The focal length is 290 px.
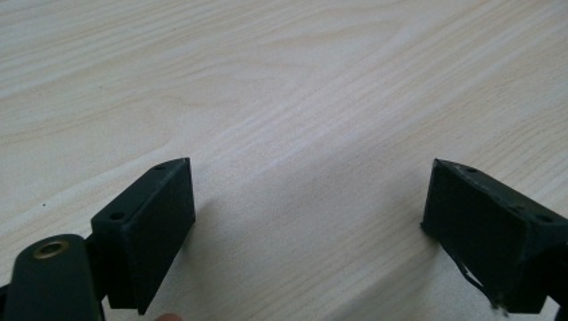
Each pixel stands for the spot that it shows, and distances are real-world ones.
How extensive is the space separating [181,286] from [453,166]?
0.096 metres

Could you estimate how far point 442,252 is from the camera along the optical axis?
10.7 cm

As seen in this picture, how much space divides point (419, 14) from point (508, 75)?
0.054 metres

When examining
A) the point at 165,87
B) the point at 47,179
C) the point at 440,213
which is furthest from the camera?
the point at 165,87

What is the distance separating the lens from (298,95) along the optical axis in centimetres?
13.4

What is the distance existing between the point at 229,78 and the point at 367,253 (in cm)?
9.7

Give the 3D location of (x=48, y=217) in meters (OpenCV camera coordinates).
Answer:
(-0.088, 0.021, 0.107)

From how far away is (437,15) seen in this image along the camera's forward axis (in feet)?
0.511

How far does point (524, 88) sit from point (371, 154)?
8.3 cm

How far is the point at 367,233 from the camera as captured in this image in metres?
0.108

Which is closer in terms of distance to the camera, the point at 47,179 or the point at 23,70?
the point at 47,179

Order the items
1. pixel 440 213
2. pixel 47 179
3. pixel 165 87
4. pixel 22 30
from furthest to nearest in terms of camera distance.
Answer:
pixel 22 30
pixel 165 87
pixel 47 179
pixel 440 213

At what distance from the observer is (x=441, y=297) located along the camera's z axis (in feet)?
0.328

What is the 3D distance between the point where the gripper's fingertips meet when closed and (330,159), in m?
0.014

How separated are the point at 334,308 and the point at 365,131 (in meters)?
0.071

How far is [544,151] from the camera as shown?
0.124 meters

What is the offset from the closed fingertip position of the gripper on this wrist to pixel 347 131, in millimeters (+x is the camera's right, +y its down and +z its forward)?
(18, -20, 13)

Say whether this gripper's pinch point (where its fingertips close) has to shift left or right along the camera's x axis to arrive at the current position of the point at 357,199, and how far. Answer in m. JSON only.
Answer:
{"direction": "right", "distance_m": 0.019}

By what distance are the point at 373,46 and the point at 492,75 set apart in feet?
0.194

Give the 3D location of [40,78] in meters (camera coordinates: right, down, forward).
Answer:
(-0.117, -0.040, 0.138)

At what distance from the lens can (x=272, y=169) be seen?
119mm

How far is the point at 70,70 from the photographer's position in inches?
5.52

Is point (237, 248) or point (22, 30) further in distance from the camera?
point (22, 30)

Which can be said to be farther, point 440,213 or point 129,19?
point 129,19

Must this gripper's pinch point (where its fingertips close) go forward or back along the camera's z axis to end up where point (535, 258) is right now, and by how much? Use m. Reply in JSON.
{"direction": "back", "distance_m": 0.052}

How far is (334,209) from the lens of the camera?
112mm

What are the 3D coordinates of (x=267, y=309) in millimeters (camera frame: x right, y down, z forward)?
(-6, 50, 97)
